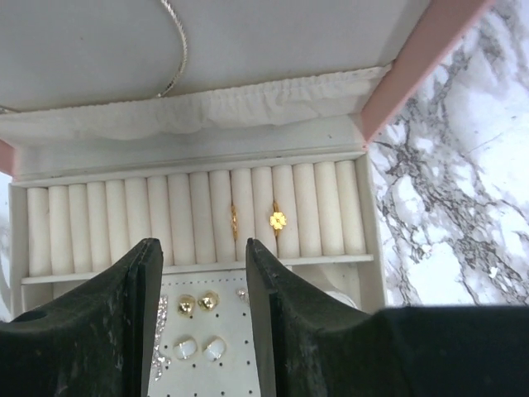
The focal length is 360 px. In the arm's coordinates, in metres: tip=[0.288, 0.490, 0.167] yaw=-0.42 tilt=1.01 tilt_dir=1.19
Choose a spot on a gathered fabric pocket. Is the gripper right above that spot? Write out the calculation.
Gathered fabric pocket: pixel (193, 116)
Spot straight below the gripper: (216, 247)
Offset right in the image ≈ -0.007 m
Offset up in the image ≈ 0.066 m
Image right, in the arm's axes = (cos(yaw), sin(yaw)) = (cos(-0.42), sin(-0.42)) = (0.913, -0.408)
Image up, in the arm's axes = (-sin(yaw), cos(yaw)) = (0.408, 0.913)
Move = offset right × image right + offset up × image up = -0.007 × (0.913, -0.408) + 0.066 × (0.408, 0.913) = (0.021, 0.063) m
Target = tip + move = (0.288, 0.490) + (0.021, 0.063) = (0.309, 0.553) m
Length of the move = √(0.021² + 0.063²) = 0.066 m
Lined up (within 0.02 m)? 0.066 ≥ 0.02, so no
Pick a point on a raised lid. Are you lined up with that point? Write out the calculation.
Raised lid: pixel (28, 58)
Spot straight below the gripper: (216, 247)
Offset right in the image ≈ -0.071 m
Offset up in the image ≈ 0.077 m
Image right, in the arm's axes = (cos(yaw), sin(yaw)) = (cos(-0.42), sin(-0.42)) = (0.913, -0.408)
Image up, in the arm's axes = (-sin(yaw), cos(yaw)) = (0.408, 0.913)
Move = offset right × image right + offset up × image up = -0.071 × (0.913, -0.408) + 0.077 × (0.408, 0.913) = (-0.033, 0.099) m
Target = tip + move = (0.288, 0.490) + (-0.033, 0.099) = (0.255, 0.589) m
Length of the move = √((-0.033)² + 0.099²) = 0.104 m
Lined up (within 0.02 m)? 0.104 ≥ 0.02, so no
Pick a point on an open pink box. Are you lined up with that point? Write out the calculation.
Open pink box: pixel (404, 74)
Spot straight below the gripper: (216, 247)
Offset right in the image ≈ 0.090 m
Offset up in the image ≈ 0.074 m
Image right, in the arm's axes = (cos(yaw), sin(yaw)) = (cos(-0.42), sin(-0.42)) = (0.913, -0.408)
Image up, in the arm's axes = (-sin(yaw), cos(yaw)) = (0.408, 0.913)
Move = offset right × image right + offset up × image up = 0.090 × (0.913, -0.408) + 0.074 × (0.408, 0.913) = (0.112, 0.031) m
Target = tip + move = (0.288, 0.490) + (0.112, 0.031) = (0.400, 0.521) m
Length of the move = √(0.112² + 0.031²) = 0.116 m
Lined up (within 0.02 m)? 0.116 ≥ 0.02, so no
